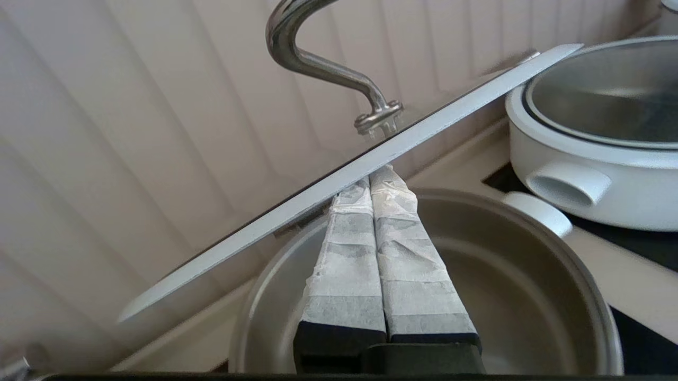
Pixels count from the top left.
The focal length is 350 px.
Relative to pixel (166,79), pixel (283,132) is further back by 9cm.
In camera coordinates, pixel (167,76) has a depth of 35cm.
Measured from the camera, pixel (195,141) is 39cm away.
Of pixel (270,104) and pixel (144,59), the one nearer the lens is pixel (144,59).
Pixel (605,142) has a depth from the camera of 37cm.
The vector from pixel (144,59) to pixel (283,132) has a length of 17cm.
